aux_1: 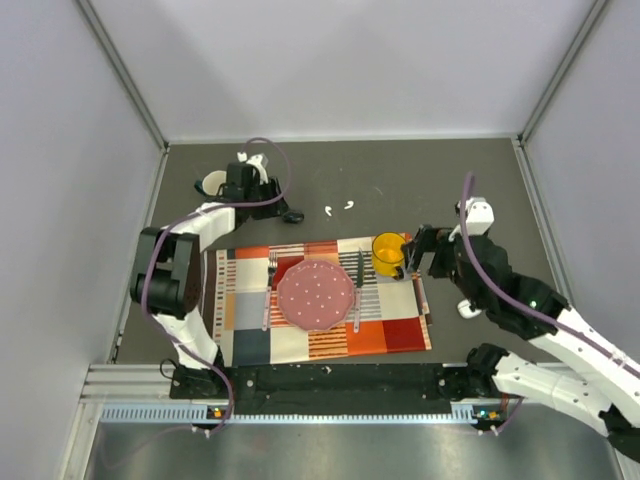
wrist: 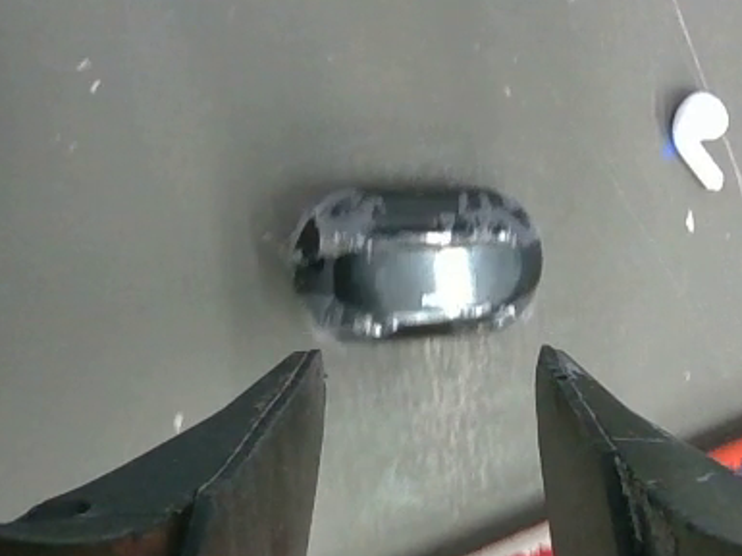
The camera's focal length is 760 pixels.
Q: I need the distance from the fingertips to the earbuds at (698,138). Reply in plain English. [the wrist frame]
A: The Euclidean distance from the gripper fingertips to the earbuds at (698,138) is 13.9 cm.
